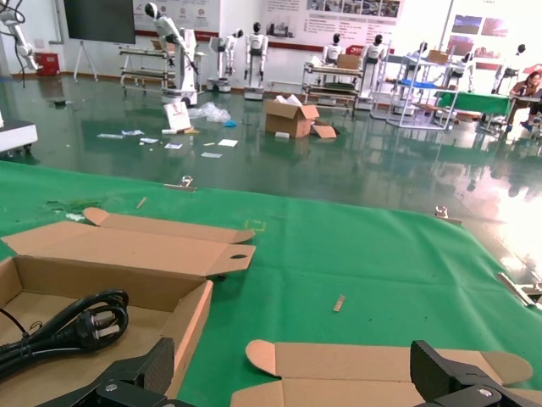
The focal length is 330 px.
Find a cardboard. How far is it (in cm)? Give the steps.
Pixel: (347, 61)
Edges: (337, 61), (359, 62)
Apparent size = sqrt((359 - 337)**2 + (62 - 61)**2) = 22 px
Real size ~ 36.0 cm
Depth = focal length * real size / apparent size = 330 * 36.0 / 22 = 540.0 cm
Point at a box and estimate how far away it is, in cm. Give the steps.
Pixel: (290, 119)
Edges: (266, 117), (312, 122)
Apparent size = sqrt((312 - 266)**2 + (122 - 117)**2) = 46 px
Real size ~ 59.5 cm
Depth = focal length * real size / apparent size = 330 * 59.5 / 46 = 426.8 cm
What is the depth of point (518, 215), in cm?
278.0
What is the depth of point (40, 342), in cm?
31.7
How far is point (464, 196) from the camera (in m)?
3.07
